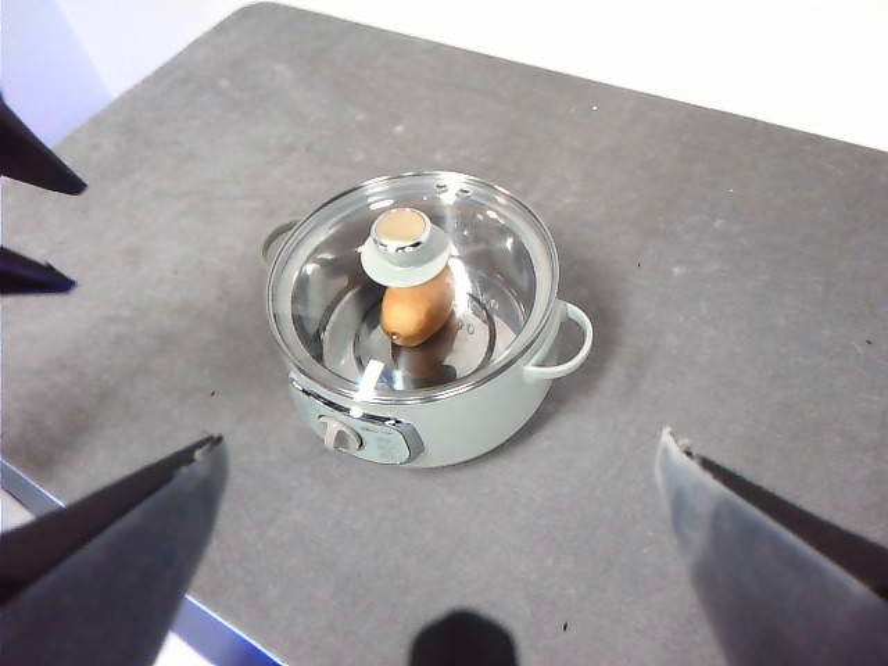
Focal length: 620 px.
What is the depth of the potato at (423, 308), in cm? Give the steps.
Actual size ~ 6.7 cm
Opposite edges: (382, 324), (452, 298)
Size in pixels = sqrt((452 - 382)**2 + (324 - 298)**2) = 75 px
Distance = focal length * actual size / size in pixels = 620 * 6.7 / 75 = 55.4 cm
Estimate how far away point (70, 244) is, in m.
0.76
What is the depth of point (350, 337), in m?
0.60
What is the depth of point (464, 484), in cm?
54.9
